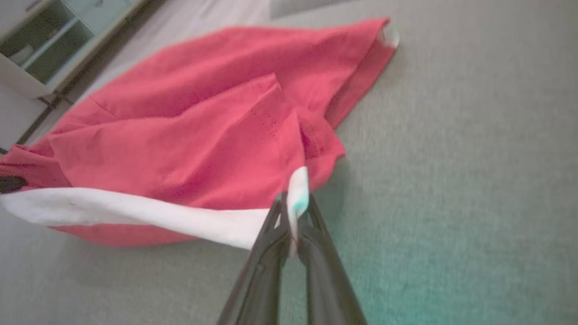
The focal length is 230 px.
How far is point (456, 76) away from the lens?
6.21 inches

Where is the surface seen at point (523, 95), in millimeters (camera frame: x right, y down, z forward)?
(141, -41, 134)

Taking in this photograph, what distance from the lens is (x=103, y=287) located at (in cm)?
17.8

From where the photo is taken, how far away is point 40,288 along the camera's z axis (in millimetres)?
213

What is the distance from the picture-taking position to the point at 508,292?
9.1cm

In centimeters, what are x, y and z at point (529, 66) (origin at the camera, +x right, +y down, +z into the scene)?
(15.5, -6.3, 14.4)

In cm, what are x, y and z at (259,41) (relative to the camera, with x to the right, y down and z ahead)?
(-2.2, -9.0, 17.9)

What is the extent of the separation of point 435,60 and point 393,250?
0.145 m

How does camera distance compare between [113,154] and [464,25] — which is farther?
[464,25]

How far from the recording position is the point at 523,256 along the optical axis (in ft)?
0.312

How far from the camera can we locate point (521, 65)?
0.146 metres

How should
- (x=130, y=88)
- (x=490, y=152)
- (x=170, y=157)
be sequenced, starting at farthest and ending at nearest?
(x=130, y=88), (x=170, y=157), (x=490, y=152)

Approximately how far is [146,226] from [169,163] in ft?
0.150

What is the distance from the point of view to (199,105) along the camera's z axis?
165 millimetres

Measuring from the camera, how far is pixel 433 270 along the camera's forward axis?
10.5 cm

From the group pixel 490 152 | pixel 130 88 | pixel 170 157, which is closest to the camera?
pixel 490 152

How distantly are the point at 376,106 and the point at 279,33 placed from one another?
0.091 metres

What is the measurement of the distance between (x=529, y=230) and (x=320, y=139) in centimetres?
11.3

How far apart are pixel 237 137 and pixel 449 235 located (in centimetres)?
13.1

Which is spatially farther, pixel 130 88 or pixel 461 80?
pixel 130 88

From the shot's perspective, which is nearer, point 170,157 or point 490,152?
point 490,152

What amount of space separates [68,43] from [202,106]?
7.553ft

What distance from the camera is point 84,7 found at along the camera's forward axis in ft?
5.424
